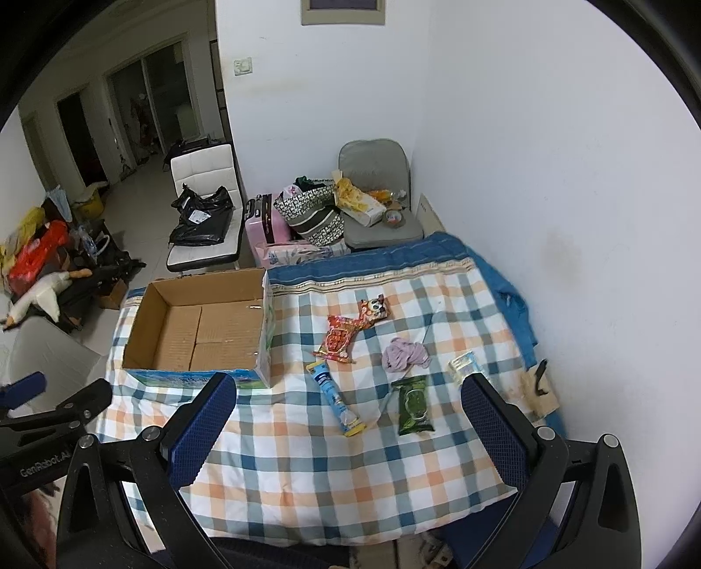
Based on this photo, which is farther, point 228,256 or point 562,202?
point 228,256

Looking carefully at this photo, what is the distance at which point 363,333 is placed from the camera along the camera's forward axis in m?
0.62

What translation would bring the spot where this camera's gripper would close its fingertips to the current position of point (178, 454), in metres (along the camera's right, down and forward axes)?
(-0.055, 0.013, -0.067)

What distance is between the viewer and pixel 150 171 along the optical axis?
3.11m

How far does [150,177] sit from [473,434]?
4.61 metres

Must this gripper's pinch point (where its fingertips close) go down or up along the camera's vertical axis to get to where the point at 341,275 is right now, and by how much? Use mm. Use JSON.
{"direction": "up", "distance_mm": 95}

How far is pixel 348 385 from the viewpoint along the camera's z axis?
0.54 metres

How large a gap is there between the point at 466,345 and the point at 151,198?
3.57 metres

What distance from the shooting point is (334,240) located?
4.434ft

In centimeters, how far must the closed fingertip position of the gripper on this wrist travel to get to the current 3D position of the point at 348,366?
45.0

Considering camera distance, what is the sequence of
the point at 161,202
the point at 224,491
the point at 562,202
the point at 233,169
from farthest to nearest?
1. the point at 161,202
2. the point at 233,169
3. the point at 562,202
4. the point at 224,491

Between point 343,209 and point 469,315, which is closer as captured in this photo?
point 469,315

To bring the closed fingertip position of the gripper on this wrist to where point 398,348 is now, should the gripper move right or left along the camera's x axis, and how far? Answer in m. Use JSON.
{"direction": "right", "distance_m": 0.102}

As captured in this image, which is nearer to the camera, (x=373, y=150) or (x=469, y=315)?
(x=469, y=315)

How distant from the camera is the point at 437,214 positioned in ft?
3.89

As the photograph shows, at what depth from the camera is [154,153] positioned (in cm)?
361.3

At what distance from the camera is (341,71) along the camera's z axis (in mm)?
956

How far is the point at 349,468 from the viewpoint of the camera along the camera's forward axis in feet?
1.42

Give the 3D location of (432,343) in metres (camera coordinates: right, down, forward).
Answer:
(0.194, 0.108, 0.602)

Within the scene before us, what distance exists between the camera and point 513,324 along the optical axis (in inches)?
23.63

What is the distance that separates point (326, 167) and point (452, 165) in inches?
28.88

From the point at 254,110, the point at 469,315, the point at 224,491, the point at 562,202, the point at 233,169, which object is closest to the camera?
the point at 224,491

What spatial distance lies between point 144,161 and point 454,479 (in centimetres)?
565.7

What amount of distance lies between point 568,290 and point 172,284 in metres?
0.96

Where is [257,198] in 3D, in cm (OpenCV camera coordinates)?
(-51.7, -55.8, 139.8)

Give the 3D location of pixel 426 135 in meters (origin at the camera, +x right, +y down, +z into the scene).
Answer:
(0.380, -0.796, 1.121)

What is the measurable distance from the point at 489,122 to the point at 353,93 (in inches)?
30.17
